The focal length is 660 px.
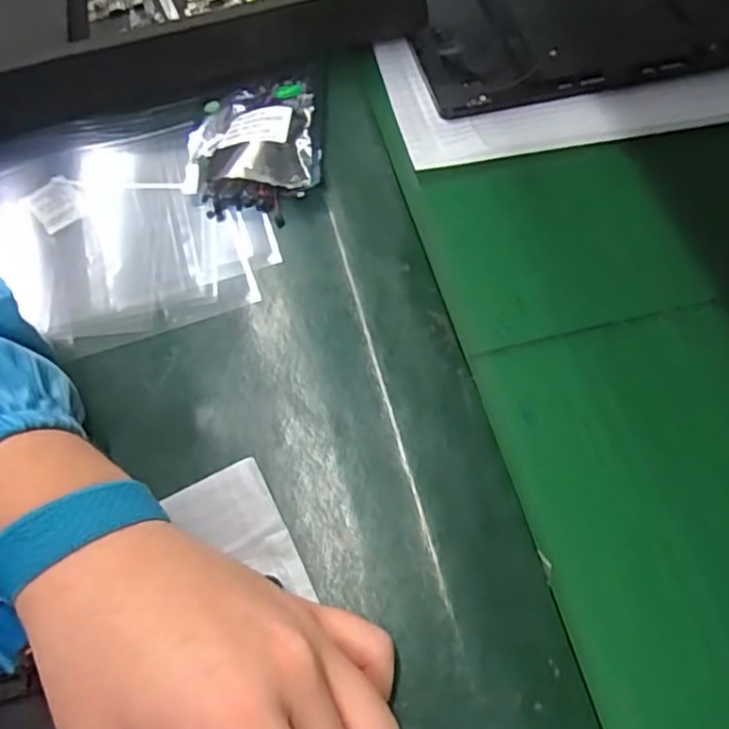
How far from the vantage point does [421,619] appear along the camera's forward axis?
0.248 m

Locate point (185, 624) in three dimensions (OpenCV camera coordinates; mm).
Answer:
(-53, 76, 190)

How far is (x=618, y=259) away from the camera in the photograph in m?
0.343

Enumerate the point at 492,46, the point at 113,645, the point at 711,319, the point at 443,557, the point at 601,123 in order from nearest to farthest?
the point at 113,645
the point at 443,557
the point at 711,319
the point at 601,123
the point at 492,46

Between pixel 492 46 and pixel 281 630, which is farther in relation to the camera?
pixel 492 46

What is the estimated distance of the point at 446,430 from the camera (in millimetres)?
287

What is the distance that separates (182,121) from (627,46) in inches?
10.80

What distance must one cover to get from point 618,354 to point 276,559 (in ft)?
0.608

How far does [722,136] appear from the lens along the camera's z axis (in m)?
0.380

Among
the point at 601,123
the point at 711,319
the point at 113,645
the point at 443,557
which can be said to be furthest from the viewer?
the point at 601,123

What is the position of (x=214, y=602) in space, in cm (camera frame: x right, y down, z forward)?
(-4.6, 7.3, 19.9)

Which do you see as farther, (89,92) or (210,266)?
(89,92)

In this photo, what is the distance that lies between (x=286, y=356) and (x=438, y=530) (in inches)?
4.38

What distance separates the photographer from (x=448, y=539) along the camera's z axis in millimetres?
262

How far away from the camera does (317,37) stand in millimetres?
403

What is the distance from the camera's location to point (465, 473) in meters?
0.276

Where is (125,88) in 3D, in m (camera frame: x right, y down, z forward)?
(-0.139, -0.160, 0.397)

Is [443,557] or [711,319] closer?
[443,557]

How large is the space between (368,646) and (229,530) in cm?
7.7

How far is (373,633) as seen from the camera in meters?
0.233

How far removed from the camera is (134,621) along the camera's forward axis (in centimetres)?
18.9

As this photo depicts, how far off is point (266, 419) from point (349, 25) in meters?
0.248

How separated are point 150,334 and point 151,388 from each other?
3.2 centimetres
